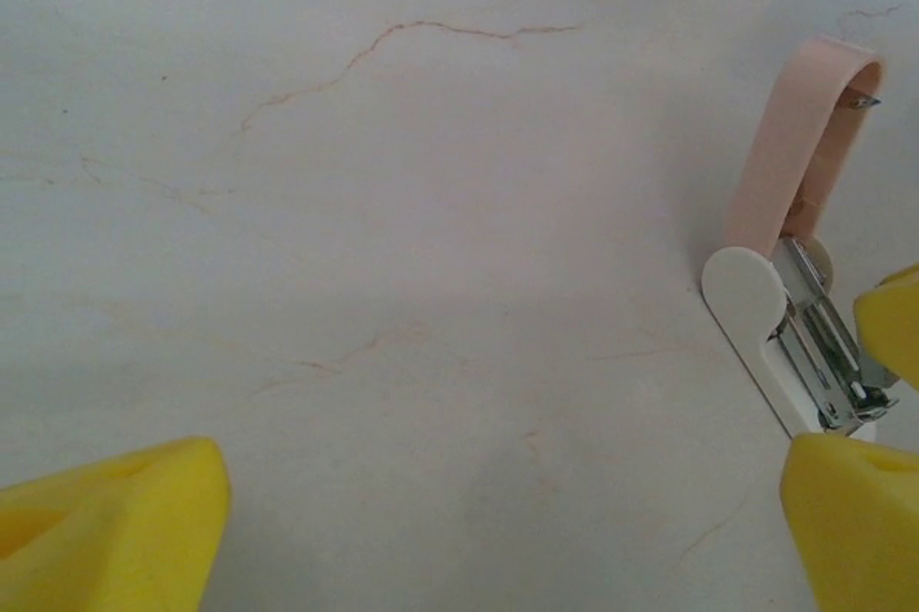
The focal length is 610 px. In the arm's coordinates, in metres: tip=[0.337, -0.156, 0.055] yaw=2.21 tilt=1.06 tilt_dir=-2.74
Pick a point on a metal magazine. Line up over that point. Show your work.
Metal magazine: pixel (825, 350)
Where the gripper would land: (434, 505)
Error right in the picture ≈ 0.099 m
Error up in the picture ≈ 0.040 m
Picture right, in the arm's axes = (cos(yaw), sin(yaw)) = (cos(2.21), sin(2.21)) = (-0.597, 0.803)
Picture up, in the arm's axes = (-sin(yaw), cos(yaw)) = (-0.803, -0.597)
Move = error right × picture right + error up × picture up = 0.099 × (-0.597, 0.803) + 0.040 × (-0.803, -0.597) = (-0.091, 0.056) m
Goal = tip + move = (0.337, -0.156) + (-0.091, 0.056) = (0.246, -0.100) m
Distance to move = √((-0.091)² + 0.056²) = 0.107 m
Already lined up (within 0.02 m)? 0.107 ≥ 0.02, so no
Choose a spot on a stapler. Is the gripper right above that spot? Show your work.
Stapler: pixel (756, 319)
Where the gripper would land: (434, 505)
Error right in the picture ≈ 0.082 m
Error up in the picture ≈ 0.047 m
Picture right, in the arm's axes = (cos(yaw), sin(yaw)) = (cos(2.21), sin(2.21)) = (-0.597, 0.803)
Picture up, in the arm's axes = (-sin(yaw), cos(yaw)) = (-0.803, -0.597)
Move = error right × picture right + error up × picture up = 0.082 × (-0.597, 0.803) + 0.047 × (-0.803, -0.597) = (-0.087, 0.038) m
Goal = tip + move = (0.337, -0.156) + (-0.087, 0.038) = (0.250, -0.118) m
Distance to move = √((-0.087)² + 0.038²) = 0.095 m
Lined up (within 0.02 m)? 0.095 ≥ 0.02, so no
